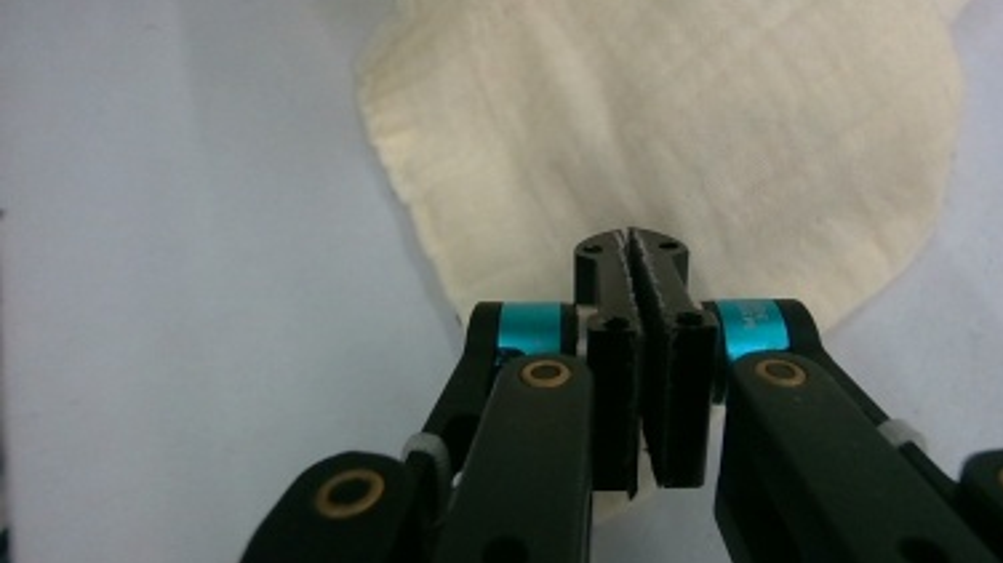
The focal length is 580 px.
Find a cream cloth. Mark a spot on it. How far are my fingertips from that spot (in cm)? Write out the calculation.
Where the fingertips would meet: pixel (610, 292), depth ≈ 11.2 cm
Cream cloth: pixel (697, 89), depth ≈ 13.0 cm
Ahead = object depth − fingertip depth = 13.0 − 11.2 = 1.8 cm
Right of the fingertips ≈ 2.1 cm
Down from the fingertips ≈ -4.4 cm
Total distance = √(ahead² + right² + down²) = √(1.8² + 2.1² + (-4.4)²) = 5.2 cm
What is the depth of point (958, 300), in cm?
11.0
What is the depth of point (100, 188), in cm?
13.8
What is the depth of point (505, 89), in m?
0.134
